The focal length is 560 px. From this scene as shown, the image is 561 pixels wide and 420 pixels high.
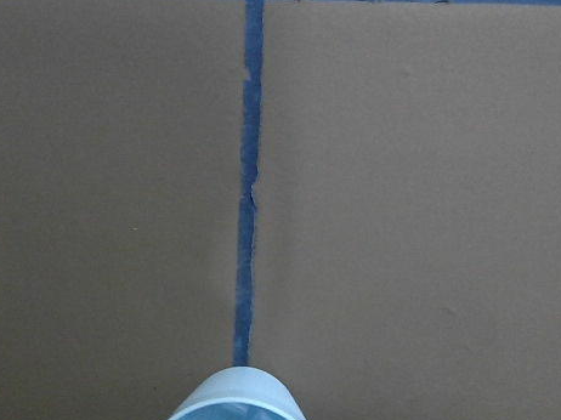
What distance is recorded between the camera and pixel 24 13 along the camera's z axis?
0.955ft

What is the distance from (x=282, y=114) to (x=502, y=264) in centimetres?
13.8

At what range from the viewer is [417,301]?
0.29m

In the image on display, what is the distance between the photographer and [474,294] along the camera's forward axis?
0.970 feet

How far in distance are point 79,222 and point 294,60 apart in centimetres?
14.1

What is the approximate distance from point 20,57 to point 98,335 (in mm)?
152

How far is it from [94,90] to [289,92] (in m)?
0.10

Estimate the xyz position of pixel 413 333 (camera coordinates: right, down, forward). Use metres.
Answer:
(0.069, 0.064, 0.295)

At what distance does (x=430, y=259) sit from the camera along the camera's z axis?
0.969ft

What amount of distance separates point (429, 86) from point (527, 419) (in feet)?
0.59

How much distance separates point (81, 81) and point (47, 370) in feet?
0.50

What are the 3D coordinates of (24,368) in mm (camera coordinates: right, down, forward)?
(-136, 84, 291)

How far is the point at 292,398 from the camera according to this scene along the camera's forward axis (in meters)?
0.27

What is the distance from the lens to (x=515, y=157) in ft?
0.97

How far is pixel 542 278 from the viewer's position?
29.7 centimetres

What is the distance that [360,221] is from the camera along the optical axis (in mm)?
295

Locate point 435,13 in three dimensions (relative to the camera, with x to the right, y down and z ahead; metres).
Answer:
(0.080, -0.101, 0.295)

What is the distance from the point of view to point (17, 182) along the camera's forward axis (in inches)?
11.45
